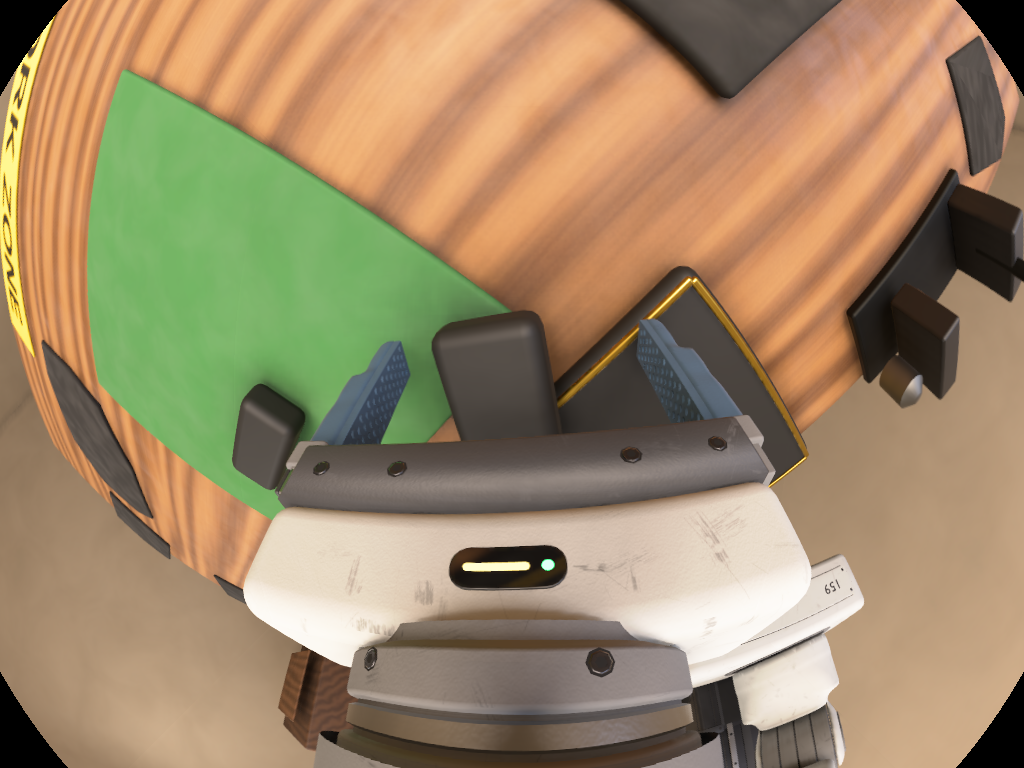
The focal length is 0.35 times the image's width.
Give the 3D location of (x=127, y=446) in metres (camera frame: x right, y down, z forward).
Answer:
(-0.531, 0.086, 0.274)

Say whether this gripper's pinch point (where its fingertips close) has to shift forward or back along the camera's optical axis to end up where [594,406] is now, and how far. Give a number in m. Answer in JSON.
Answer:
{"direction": "forward", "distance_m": 0.028}

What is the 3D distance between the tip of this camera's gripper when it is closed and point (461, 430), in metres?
0.051

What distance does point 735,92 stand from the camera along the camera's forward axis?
99 millimetres

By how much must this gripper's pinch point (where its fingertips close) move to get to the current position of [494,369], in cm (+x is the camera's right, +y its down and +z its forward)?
(-1.1, 1.1, -0.8)

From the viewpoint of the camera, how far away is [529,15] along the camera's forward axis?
0.095 metres

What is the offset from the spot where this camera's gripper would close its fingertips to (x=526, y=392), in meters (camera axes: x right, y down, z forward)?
(0.003, 0.021, -0.005)

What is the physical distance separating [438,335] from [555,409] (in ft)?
0.213

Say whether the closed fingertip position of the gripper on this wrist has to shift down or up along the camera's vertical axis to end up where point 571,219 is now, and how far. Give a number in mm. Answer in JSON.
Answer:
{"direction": "up", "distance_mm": 60}

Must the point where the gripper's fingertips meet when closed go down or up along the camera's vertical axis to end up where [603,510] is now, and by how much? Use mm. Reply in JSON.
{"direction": "down", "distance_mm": 40}

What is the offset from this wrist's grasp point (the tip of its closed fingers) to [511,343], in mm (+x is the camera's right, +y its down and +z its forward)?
(-4, 0, -15)

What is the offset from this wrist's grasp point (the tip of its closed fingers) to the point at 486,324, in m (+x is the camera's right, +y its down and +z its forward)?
(-0.015, -0.009, -0.011)

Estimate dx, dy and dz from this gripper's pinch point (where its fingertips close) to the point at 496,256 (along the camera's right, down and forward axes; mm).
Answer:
(-11, -45, 1)

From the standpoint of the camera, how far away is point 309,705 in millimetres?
740

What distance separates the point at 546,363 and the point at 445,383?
0.156 feet

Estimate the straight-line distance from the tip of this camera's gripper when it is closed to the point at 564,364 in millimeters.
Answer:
44

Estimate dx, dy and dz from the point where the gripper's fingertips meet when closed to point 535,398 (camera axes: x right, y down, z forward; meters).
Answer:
(0.007, 0.024, -0.004)

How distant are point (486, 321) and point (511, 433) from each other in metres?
0.055

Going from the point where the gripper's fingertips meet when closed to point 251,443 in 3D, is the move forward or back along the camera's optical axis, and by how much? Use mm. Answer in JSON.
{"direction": "forward", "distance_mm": 32}

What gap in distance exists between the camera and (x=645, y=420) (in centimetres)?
19.7
